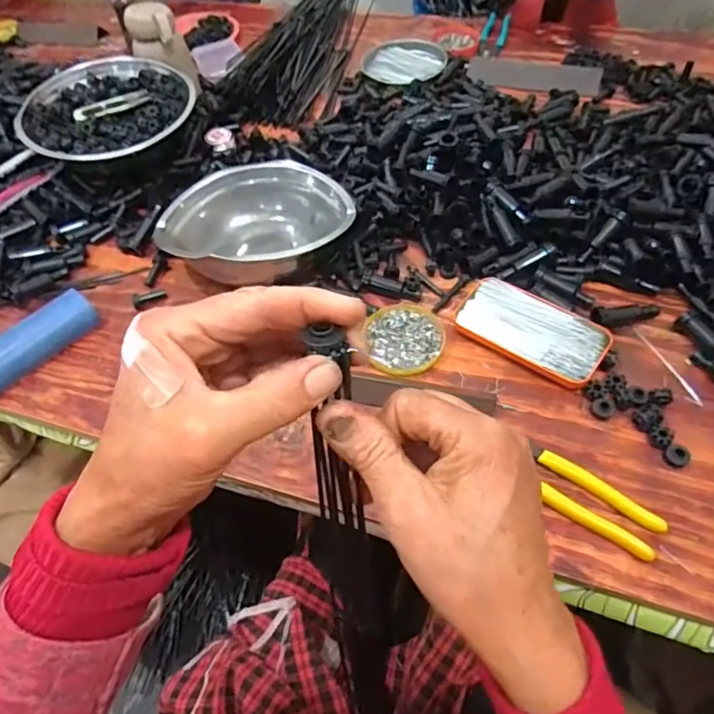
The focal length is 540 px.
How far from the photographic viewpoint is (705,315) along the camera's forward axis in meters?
0.54

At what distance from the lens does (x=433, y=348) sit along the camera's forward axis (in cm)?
55.5

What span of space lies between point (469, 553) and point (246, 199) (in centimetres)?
56.0

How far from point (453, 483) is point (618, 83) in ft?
2.67

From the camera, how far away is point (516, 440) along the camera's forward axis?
240 mm

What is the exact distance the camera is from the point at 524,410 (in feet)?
1.67

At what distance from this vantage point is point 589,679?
212mm

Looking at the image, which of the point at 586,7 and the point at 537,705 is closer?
the point at 537,705

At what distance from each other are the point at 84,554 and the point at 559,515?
1.179 ft

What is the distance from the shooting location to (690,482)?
1.513 ft

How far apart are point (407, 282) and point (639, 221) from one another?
0.867ft

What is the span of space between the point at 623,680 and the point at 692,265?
2.756 feet

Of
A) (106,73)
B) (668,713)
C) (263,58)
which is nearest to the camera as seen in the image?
(106,73)

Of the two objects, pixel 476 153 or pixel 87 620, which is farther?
pixel 476 153

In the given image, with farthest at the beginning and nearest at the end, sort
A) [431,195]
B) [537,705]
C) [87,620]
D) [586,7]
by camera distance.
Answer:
[586,7]
[431,195]
[87,620]
[537,705]

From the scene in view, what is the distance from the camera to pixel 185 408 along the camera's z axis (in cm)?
21.2

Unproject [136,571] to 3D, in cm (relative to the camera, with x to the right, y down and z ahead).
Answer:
(-10.1, 9.8, 24.8)

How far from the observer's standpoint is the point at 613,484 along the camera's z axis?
46.2cm

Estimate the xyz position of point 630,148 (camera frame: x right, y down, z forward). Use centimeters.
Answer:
(35.5, -27.1, 70.6)

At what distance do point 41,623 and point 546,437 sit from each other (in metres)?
0.41

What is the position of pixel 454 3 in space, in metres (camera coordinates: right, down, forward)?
(0.198, -0.720, 1.108)

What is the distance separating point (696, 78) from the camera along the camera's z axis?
2.603ft

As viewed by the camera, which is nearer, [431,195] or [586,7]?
[431,195]
